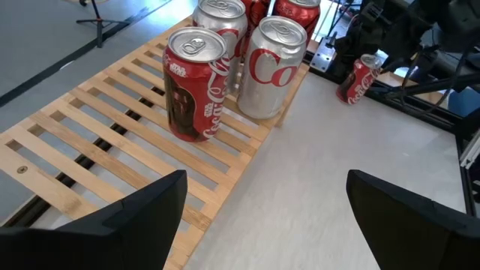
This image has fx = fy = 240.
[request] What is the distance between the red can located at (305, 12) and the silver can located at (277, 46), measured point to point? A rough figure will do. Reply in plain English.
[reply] Between the red can located at (305, 12) and the silver can located at (277, 46), the distance is 4 inches.
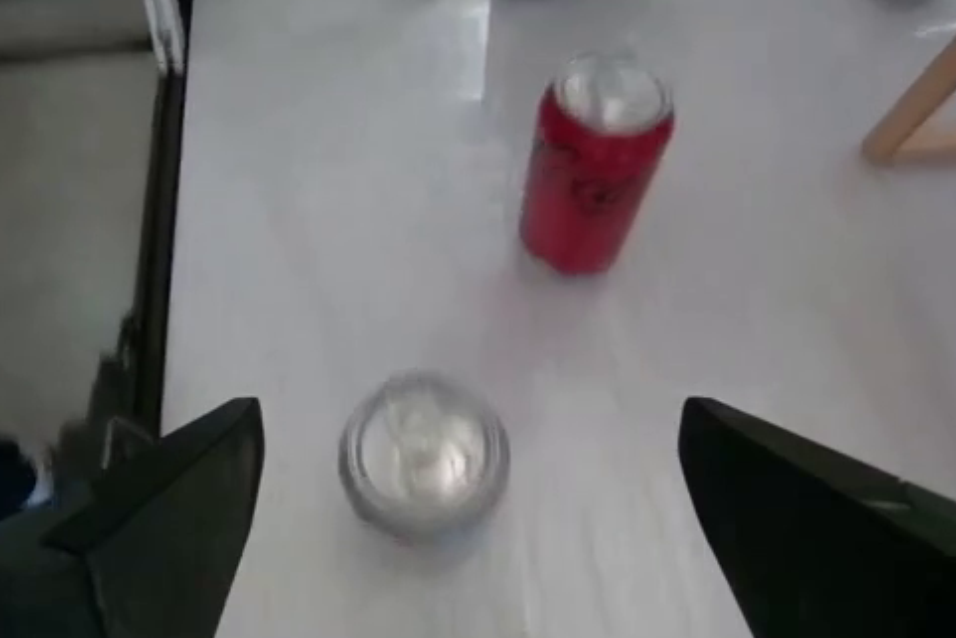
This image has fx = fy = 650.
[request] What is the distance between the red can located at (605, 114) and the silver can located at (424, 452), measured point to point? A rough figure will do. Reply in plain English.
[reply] Between the red can located at (605, 114) and the silver can located at (424, 452), the distance is 7 inches.
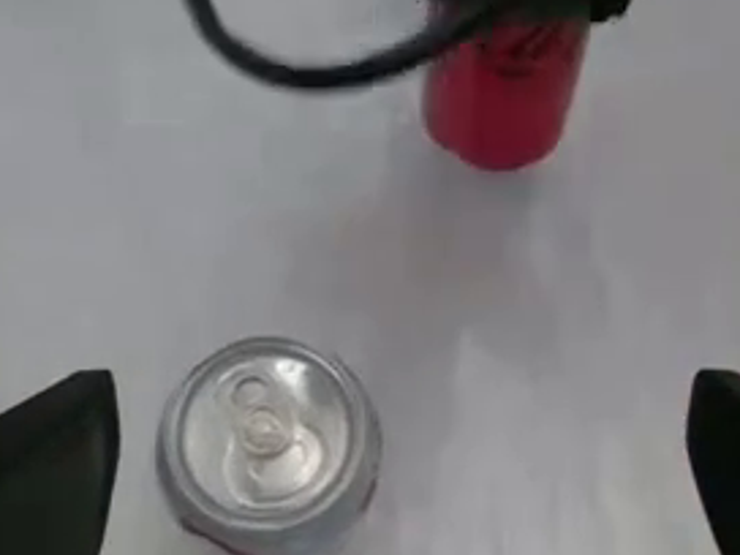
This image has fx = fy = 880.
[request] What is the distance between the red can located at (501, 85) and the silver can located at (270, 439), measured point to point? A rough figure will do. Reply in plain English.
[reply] Between the red can located at (501, 85) and the silver can located at (270, 439), the distance is 7 inches.
